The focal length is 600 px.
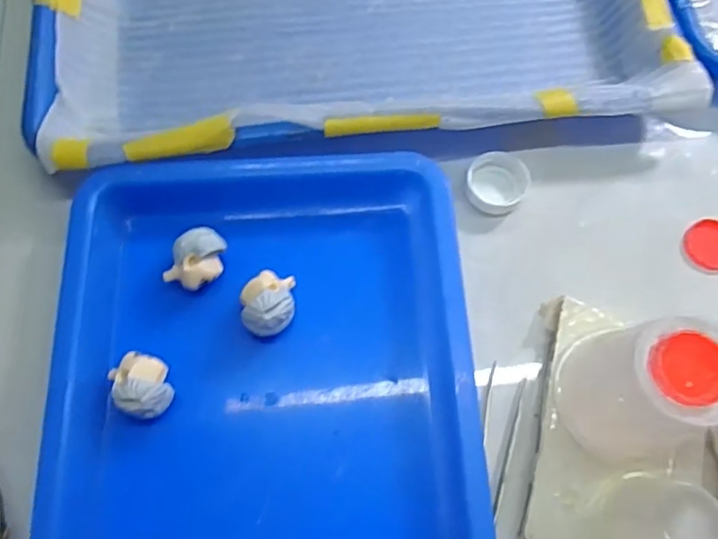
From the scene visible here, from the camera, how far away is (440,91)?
12.98 inches

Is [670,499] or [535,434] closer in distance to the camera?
[670,499]

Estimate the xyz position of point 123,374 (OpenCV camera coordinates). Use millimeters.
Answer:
(-98, 44, 249)

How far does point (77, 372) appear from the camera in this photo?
0.252 meters

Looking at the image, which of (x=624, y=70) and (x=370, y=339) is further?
(x=624, y=70)

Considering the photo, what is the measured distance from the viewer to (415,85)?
330mm

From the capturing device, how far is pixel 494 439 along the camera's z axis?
26.5 cm

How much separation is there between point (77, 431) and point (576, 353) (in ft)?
0.707

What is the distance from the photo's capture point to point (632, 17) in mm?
322

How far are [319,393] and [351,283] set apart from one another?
55mm

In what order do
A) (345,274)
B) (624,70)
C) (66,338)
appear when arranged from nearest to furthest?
(66,338) < (345,274) < (624,70)

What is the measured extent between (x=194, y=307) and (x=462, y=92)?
7.17 inches

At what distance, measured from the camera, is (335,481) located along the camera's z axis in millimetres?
258

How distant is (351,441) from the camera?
26.4 centimetres

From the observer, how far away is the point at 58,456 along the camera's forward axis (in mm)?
237

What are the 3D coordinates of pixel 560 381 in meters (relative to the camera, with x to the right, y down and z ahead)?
(0.090, 0.050, 0.266)

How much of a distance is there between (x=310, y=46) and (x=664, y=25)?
18.6 centimetres

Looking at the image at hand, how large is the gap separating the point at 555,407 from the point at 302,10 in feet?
0.842

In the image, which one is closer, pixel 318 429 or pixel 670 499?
pixel 670 499

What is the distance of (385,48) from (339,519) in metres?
0.246

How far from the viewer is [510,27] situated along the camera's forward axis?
1.133 feet

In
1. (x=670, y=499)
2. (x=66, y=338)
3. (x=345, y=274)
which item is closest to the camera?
(x=670, y=499)

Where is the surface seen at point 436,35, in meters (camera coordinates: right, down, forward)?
(0.044, -0.133, 0.343)
